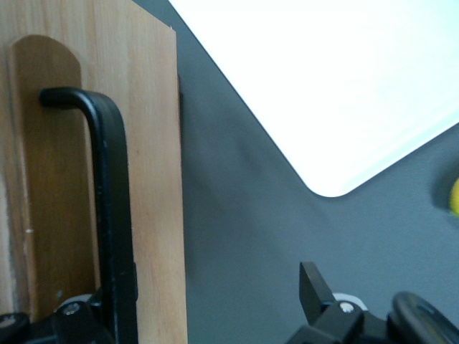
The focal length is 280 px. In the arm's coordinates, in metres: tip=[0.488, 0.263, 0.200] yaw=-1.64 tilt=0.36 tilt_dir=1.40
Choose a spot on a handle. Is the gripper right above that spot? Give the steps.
Handle: pixel (118, 281)
Where the gripper would land: (285, 198)
Error right in the picture ≈ -0.016 m
Error up in the picture ≈ 0.016 m (measured parallel to the ground, though from here the point appears below the landing spot)
Picture right, in the arm's axes = (cos(yaw), sin(yaw)) = (cos(-1.64), sin(-1.64)) = (-0.069, -0.998)
Picture up, in the arm's axes = (-sin(yaw), cos(yaw)) = (0.998, -0.069)
Move = error right · picture right + error up · picture up = -0.016 · (-0.069, -0.998) + 0.016 · (0.998, -0.069) = (0.017, 0.015) m
Target = tip + move = (0.488, 0.263) + (0.017, 0.015) = (0.505, 0.278) m
Distance to move = √(0.017² + 0.015²) = 0.023 m
Lined up (within 0.02 m)? 0.023 ≥ 0.02, so no
